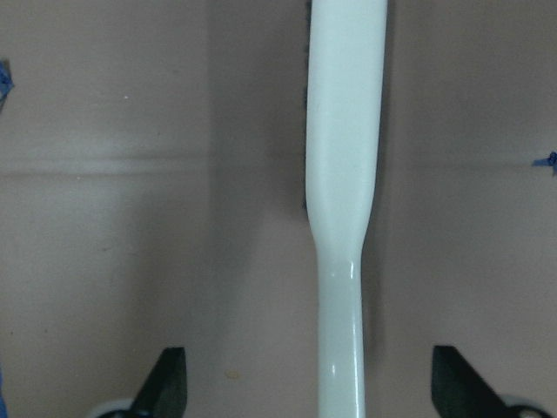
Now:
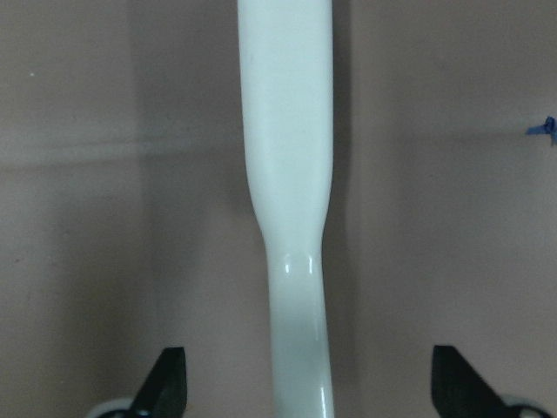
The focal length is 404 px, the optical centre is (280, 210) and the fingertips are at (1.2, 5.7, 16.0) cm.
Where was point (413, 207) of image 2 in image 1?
[433, 222]
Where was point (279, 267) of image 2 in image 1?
[327, 271]
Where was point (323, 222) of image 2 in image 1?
[364, 237]
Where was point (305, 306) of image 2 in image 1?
[346, 306]
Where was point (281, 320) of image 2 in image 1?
[326, 317]
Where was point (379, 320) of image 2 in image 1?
[399, 315]
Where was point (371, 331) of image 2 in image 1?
[391, 323]
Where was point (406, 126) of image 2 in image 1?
[431, 154]
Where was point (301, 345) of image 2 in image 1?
[342, 340]
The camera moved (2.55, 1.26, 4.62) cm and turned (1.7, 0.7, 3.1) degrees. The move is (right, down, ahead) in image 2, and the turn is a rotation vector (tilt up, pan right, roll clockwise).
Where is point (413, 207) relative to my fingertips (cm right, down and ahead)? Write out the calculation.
Match in image 1: (433, 222)
Lens distortion: small
Without the rotation = (433, 222) rotated by (-1.7, -0.7, -3.1) degrees = (428, 226)
Parallax in y = 226 - 207 = 19 px
Pixels from centre = 226 - 210 = 16 px
Depth = (focal length * move down - pixels from centre * move ahead) / parallax = (404 * 1.26 - 16 * 4.62) / 19 = (509.04 - 73.92) / 19 = 435.12 / 19 = 22.9 cm
Right of the camera = (x - centre x) * depth / focal length = (413 - 280) * 22.9 / 404 = 7.5 cm
Down from the camera = (y - centre y) * depth / focal length = (207 - 210) * 22.9 / 404 = -0.2 cm
From the fingertips = (right, down, depth) - fingertips = (7.5, -0.2, 22.9) - (1.2, 5.7, 16.0) = (6.3, -5.9, 6.9) cm
If I closed now, would that point be between the fingertips? no
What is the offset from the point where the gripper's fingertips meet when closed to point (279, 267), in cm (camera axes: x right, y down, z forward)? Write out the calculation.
Match in image 1: (327, 271)
Lens distortion: small
Without the rotation = (327, 271) rotated by (-1.7, -0.7, -3.1) degrees = (326, 281)
Parallax in x = 326 - 279 = 47 px
Pixels from centre = 326 - 280 = 46 px
Depth = (focal length * move right - pixels from centre * move ahead) / parallax = (404 * 2.55 - 46 * 4.62) / 47 = (1030.2 - 212.52) / 47 = 817.68 / 47 = 17.4 cm
Right of the camera = (x - centre x) * depth / focal length = (279 - 280) * 17.4 / 404 = 0.0 cm
Down from the camera = (y - centre y) * depth / focal length = (267 - 210) * 17.4 / 404 = 2.5 cm
From the fingertips = (right, down, depth) - fingertips = (0.0, 2.5, 17.4) - (1.2, 5.7, 16.0) = (-1.2, -3.2, 1.4) cm
If I closed now, would that point be between the fingertips? no
